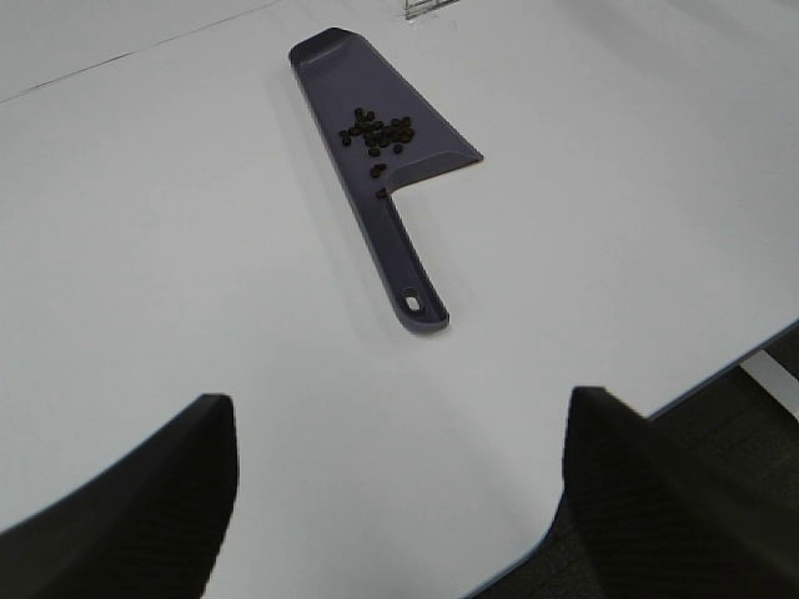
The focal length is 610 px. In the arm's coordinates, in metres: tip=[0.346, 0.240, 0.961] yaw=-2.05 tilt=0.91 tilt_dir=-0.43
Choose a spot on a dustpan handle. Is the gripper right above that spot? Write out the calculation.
Dustpan handle: pixel (406, 268)
Going straight down, the gripper lands at: (414, 570)
Error right in the image ≈ -0.004 m
Error up in the image ≈ 0.187 m
Image right, in the arm's axes = (cos(yaw), sin(yaw)) = (cos(-2.05), sin(-2.05)) = (-0.461, -0.887)
Image up, in the arm's axes = (-sin(yaw), cos(yaw)) = (0.887, -0.461)
Move = error right · image right + error up · image up = -0.004 · (-0.461, -0.887) + 0.187 · (0.887, -0.461) = (0.168, -0.083) m
Goal = tip + move = (0.346, 0.240) + (0.168, -0.083) = (0.514, 0.157) m
Distance to move = √(0.168² + (-0.083)²) = 0.187 m
Lined up (within 0.02 m)? 0.187 ≥ 0.02, so no
